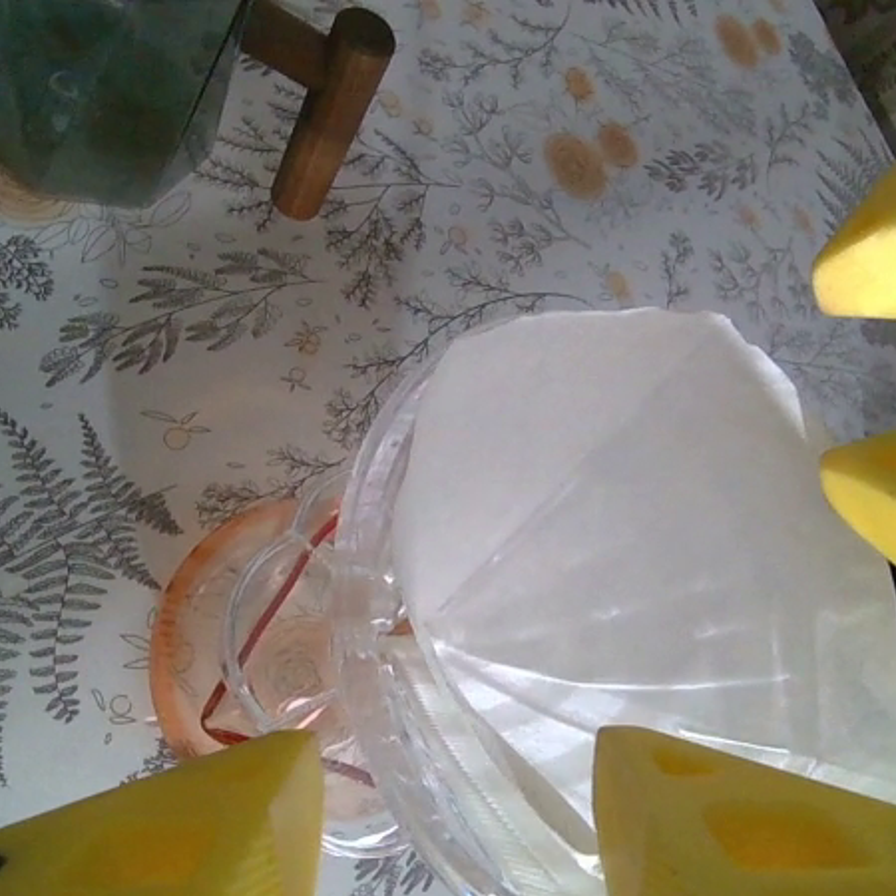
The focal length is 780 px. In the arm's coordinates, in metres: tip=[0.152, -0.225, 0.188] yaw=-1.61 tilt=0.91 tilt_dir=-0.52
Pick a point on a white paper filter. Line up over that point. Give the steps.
White paper filter: at (660, 540)
Where the gripper would land: (430, 762)
Gap right in the picture ≈ 0.063 m
Gap up in the picture ≈ 0.041 m
Picture right, in the arm's axes = (cos(yaw), sin(yaw)) = (cos(-1.61), sin(-1.61)) = (-0.039, -0.999)
Picture up, in the arm's axes = (-sin(yaw), cos(yaw)) = (0.999, -0.039)
Move = gap right × picture right + gap up × picture up = 0.063 × (-0.039, -0.999) + 0.041 × (0.999, -0.039) = (0.039, -0.065) m
Goal = tip + move = (0.152, -0.225) + (0.039, -0.065) = (0.191, -0.290) m
Distance to move = √(0.039² + (-0.065)²) = 0.076 m
Lined up before moving (within 0.02 m)? 0.076 ≥ 0.02, so no
